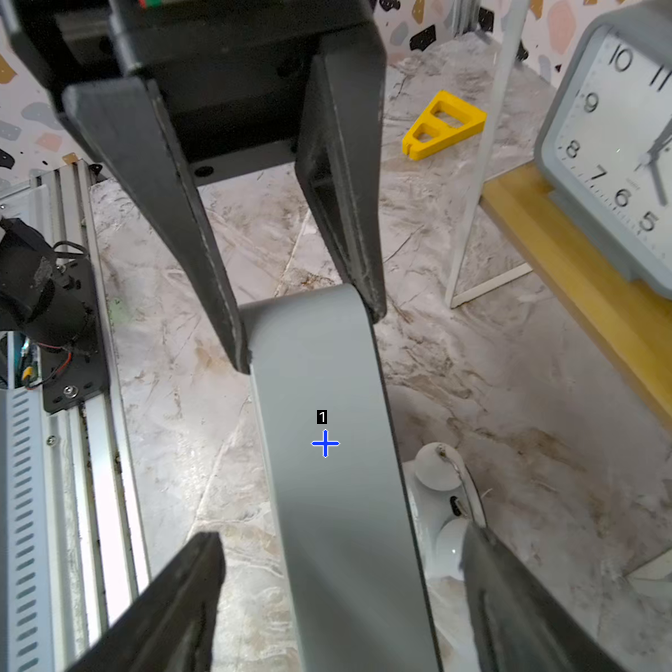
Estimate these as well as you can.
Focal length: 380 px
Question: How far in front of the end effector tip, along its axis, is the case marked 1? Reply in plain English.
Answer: Still 28 millimetres.

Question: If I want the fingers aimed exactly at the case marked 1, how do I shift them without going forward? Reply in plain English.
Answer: Move the gripper 7 millimetres to the left and 8 millimetres up.

